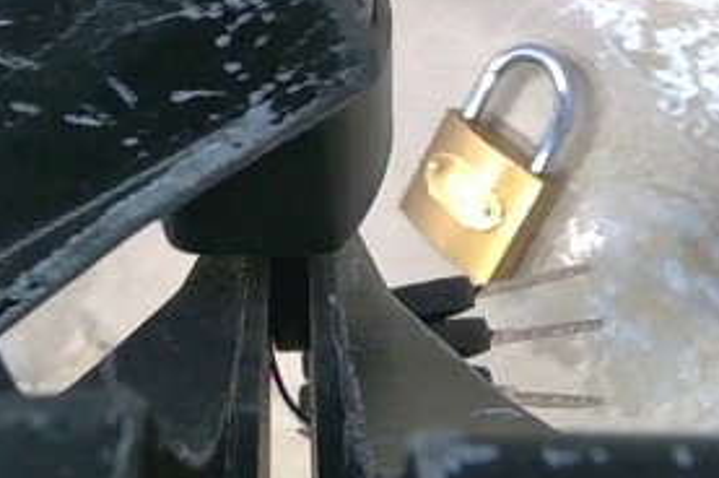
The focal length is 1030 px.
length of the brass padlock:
5.7 cm
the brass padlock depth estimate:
25.4 cm
